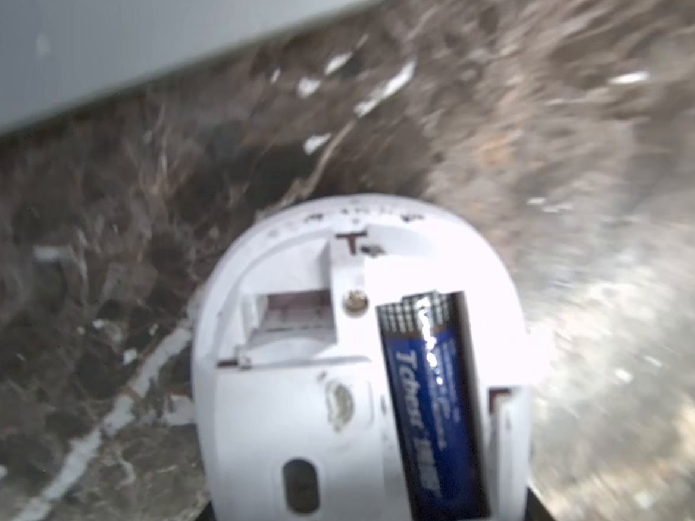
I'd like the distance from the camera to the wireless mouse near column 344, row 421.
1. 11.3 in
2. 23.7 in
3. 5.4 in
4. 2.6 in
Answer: 4
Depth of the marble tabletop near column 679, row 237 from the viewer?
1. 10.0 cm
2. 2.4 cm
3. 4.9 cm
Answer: 1
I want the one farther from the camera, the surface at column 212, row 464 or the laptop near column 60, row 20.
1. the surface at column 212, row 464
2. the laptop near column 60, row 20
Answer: 2
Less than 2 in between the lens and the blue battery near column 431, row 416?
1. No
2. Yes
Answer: 1
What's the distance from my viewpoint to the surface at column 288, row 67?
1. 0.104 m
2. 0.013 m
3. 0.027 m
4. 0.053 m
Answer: 1
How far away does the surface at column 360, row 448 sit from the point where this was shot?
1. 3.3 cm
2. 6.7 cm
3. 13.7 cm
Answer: 2
